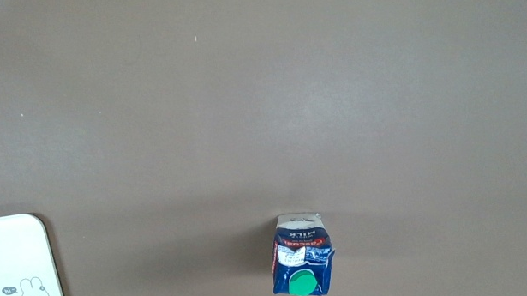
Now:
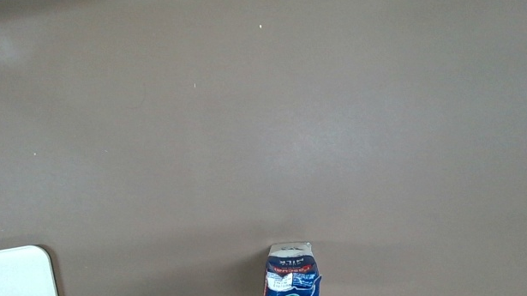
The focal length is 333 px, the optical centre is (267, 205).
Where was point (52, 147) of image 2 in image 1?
[41, 107]
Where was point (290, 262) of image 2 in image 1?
[301, 234]
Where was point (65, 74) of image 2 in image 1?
[50, 23]
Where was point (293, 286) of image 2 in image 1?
[306, 261]
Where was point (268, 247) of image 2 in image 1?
[275, 218]
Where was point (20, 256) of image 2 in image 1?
[14, 225]
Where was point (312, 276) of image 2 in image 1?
[326, 251]
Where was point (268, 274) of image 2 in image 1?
[279, 247]
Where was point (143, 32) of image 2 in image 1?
out of view
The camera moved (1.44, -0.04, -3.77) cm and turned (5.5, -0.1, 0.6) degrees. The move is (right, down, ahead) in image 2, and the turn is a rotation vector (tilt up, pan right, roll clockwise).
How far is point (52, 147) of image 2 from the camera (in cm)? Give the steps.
Same point in image 1: (41, 107)
Lens distortion: small
Corrected for the turn = (41, 107) rotated by (-5.5, 0.1, -0.6) degrees = (46, 143)
Shift in x = 46 - 52 = -6 px, too small to triangulate
Estimated depth ≈ 60.8 cm
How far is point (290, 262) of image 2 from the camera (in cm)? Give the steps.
Same point in image 1: (301, 234)
Lens distortion: small
Corrected for the turn = (301, 234) rotated by (-5.5, 0.1, -0.6) degrees = (303, 266)
Shift in x = 303 - 290 = 13 px
Pixels from centre = 303 - 267 = 36 px
Depth = (focal length * move right - pixels from centre * move ahead) / shift = (333 * 1.44 - 36 * (-3.77)) / 13 = (479.52 - (-135.72)) / 13 = 615.24 / 13 = 47.3 cm
